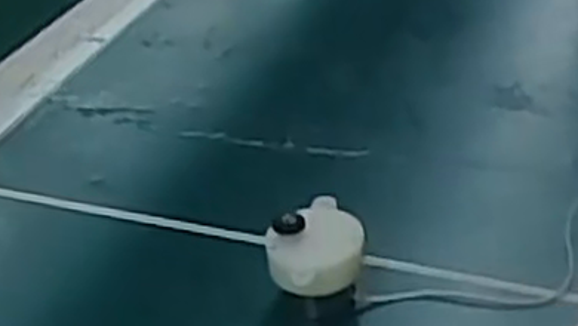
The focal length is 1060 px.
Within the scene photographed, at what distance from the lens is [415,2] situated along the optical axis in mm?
570

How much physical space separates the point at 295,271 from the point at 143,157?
0.395ft

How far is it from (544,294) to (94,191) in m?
0.176

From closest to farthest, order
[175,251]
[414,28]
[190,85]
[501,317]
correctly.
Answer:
[501,317] < [175,251] < [190,85] < [414,28]

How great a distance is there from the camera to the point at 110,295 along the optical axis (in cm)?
36.8

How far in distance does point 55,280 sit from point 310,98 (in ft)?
0.504

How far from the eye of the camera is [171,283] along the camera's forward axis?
373 mm

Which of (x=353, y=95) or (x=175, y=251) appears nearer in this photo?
(x=175, y=251)

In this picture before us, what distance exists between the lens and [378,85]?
494 millimetres

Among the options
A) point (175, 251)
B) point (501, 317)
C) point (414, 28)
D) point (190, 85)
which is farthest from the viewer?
point (414, 28)

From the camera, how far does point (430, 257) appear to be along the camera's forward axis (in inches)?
14.85

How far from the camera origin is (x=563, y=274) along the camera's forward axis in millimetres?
365

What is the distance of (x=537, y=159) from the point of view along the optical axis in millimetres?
432

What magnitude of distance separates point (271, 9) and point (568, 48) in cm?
15.5

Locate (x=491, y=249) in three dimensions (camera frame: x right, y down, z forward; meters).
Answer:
(0.073, 0.031, 0.380)

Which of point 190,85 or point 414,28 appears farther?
point 414,28

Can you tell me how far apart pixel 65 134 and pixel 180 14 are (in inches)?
4.67

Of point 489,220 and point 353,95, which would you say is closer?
point 489,220

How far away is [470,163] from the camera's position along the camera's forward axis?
430 mm

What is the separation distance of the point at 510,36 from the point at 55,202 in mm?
241

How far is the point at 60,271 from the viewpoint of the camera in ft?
1.244

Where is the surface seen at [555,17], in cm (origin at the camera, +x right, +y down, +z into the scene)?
(13.9, -7.6, 54.3)

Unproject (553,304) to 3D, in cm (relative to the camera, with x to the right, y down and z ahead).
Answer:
(8.9, 4.7, 35.3)
